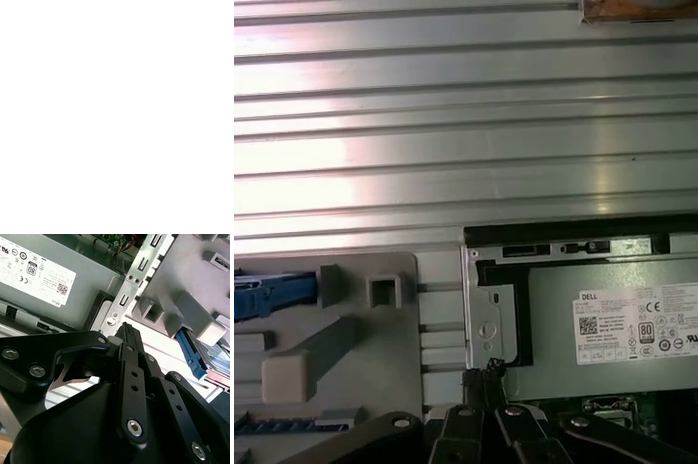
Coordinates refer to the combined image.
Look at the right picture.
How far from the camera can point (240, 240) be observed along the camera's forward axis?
1.220 feet

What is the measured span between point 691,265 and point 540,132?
0.208m

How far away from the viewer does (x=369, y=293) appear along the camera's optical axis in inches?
12.95

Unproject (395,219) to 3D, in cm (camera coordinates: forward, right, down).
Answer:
(37.8, -6.9, -1.3)

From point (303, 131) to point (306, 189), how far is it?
0.057 metres

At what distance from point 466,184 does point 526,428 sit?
0.296 metres

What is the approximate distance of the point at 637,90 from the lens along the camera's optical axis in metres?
0.390

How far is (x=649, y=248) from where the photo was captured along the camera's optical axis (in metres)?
0.216

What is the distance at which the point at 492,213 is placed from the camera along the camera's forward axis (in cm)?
38.1

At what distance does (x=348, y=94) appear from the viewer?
1.249ft

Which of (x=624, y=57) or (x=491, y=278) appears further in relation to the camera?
(x=624, y=57)

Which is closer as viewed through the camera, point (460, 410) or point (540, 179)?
point (460, 410)

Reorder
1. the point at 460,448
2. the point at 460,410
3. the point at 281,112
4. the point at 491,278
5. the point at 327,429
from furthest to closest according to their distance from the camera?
the point at 281,112 > the point at 327,429 > the point at 491,278 > the point at 460,410 > the point at 460,448

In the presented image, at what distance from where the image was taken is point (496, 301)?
20.7 centimetres

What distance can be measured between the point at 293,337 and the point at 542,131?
0.316 metres

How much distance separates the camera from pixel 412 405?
1.191 feet

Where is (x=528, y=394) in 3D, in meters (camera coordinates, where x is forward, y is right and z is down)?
(0.218, 0.036, 0.093)
